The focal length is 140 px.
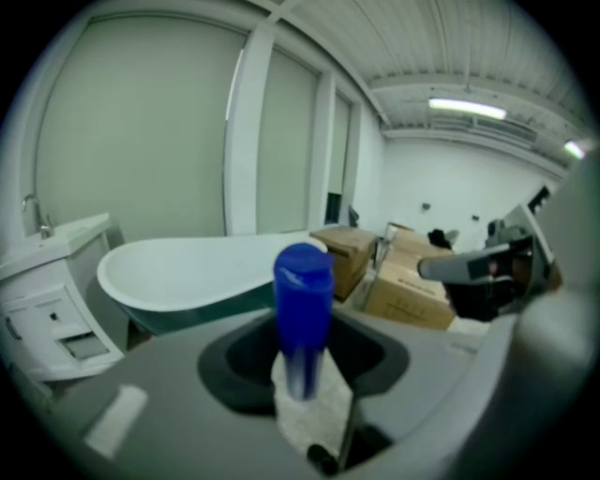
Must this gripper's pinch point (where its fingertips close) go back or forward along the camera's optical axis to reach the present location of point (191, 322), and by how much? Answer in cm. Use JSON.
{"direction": "forward", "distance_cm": 18.6}

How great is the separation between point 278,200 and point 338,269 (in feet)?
2.848

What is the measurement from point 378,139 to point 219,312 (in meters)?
3.481

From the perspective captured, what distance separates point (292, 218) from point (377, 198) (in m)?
2.333

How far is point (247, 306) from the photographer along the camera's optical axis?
0.441 m

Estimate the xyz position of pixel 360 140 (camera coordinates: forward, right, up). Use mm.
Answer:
(1809, 907, 1523)

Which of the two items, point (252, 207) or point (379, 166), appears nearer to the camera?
point (252, 207)

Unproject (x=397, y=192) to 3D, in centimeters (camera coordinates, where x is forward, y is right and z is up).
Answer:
(271.9, 213.9, 104.8)

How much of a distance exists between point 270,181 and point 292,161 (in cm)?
34.8

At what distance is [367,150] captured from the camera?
2047 mm

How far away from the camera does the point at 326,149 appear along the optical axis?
1387 millimetres

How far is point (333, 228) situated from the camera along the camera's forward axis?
146.4 cm

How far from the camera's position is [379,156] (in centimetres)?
248.5

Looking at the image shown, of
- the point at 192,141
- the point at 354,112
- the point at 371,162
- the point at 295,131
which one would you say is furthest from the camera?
the point at 371,162

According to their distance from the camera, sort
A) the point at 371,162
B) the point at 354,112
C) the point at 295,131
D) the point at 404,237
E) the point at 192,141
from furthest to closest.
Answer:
the point at 371,162, the point at 354,112, the point at 295,131, the point at 404,237, the point at 192,141

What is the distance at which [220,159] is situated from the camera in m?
0.900

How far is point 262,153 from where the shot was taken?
43.67 inches

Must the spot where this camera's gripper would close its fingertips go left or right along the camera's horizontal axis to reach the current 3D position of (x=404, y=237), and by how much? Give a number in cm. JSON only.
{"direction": "right", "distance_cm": 84.8}

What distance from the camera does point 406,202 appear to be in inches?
103.17

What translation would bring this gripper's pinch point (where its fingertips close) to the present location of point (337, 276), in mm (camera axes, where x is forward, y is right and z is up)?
(996, 291, -244)

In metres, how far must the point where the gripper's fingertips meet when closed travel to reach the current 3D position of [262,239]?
0.978

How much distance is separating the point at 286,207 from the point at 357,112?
1983mm

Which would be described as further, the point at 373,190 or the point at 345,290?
the point at 373,190

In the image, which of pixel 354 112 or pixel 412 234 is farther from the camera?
pixel 354 112

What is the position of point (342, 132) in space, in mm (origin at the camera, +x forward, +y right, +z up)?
(1788, 626, 1614)

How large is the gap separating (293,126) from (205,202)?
44.70 inches

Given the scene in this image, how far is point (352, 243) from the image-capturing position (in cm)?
108.8
